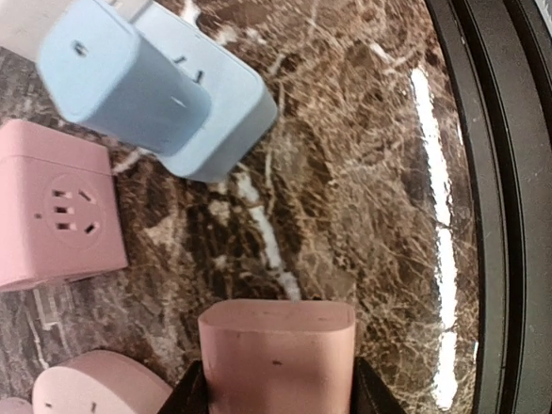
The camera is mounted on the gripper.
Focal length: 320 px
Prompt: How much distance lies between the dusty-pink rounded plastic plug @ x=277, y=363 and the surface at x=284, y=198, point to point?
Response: about 2.5 inches

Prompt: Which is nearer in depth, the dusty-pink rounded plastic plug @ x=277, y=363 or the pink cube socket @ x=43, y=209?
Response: the dusty-pink rounded plastic plug

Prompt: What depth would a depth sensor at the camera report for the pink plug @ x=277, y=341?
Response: about 2.9 inches

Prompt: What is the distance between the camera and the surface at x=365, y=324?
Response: about 4.3 inches

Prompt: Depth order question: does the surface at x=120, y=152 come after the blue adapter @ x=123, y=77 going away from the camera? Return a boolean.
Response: true

